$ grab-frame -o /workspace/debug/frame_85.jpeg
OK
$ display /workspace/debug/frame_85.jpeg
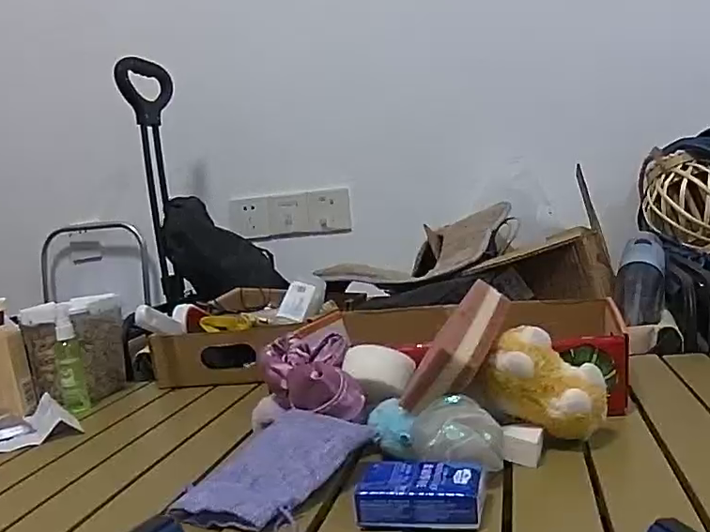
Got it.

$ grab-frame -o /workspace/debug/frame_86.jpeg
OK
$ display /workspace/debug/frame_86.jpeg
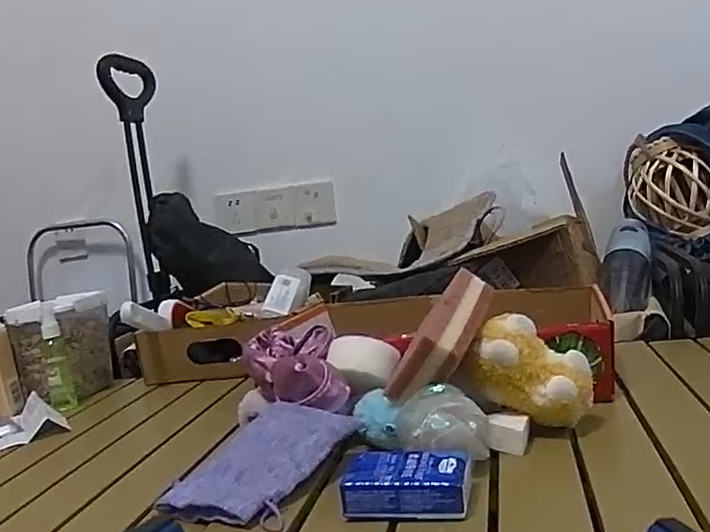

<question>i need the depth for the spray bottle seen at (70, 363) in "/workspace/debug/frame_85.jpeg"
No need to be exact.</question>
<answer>75 centimeters.</answer>
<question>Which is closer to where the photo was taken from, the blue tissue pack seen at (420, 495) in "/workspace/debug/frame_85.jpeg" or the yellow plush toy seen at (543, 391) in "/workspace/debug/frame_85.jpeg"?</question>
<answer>The blue tissue pack.</answer>
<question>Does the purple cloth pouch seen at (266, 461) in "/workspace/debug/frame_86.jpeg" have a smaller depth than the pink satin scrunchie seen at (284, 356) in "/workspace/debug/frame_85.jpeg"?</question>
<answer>Yes.</answer>
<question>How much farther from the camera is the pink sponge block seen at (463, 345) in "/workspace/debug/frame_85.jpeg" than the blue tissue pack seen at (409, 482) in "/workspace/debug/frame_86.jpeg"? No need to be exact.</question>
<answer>8 centimeters.</answer>
